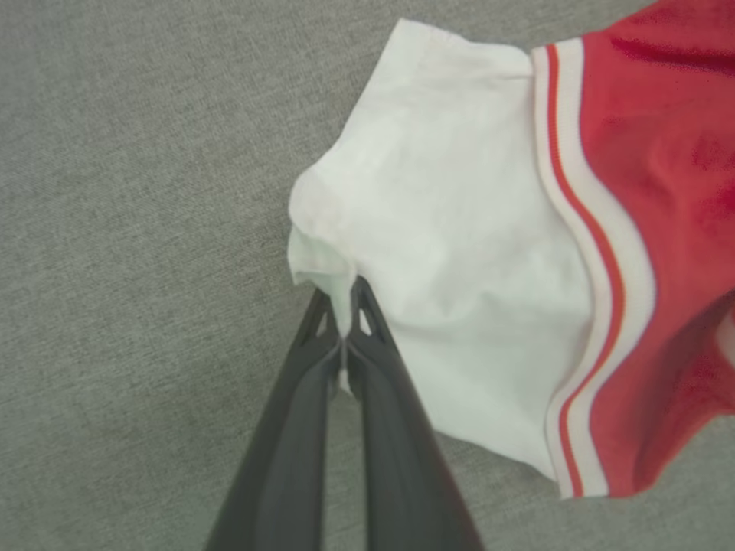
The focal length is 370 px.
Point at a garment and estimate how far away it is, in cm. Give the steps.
Position in the image: (664, 121)
Endpoints: (554, 44), (554, 478)
Span in the image = 478 - 44 = 434 px
Actual span ≈ 15.3 cm
Depth = focal length · actual span / span in the image = 370 · 15.3 / 434 = 13.0 cm
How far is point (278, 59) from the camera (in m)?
0.13
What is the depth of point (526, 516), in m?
0.13
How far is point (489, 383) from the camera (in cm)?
12.5
